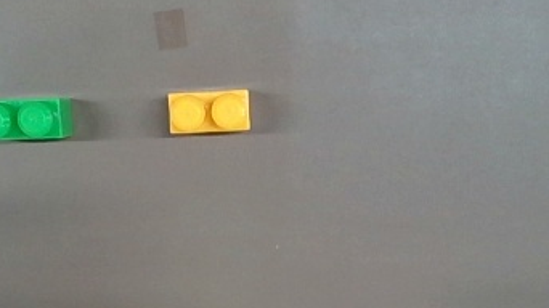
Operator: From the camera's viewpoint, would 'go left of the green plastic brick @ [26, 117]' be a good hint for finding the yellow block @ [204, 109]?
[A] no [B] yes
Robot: A
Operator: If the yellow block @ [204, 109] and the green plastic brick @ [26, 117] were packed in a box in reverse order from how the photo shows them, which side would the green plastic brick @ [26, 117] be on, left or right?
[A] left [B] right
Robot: B
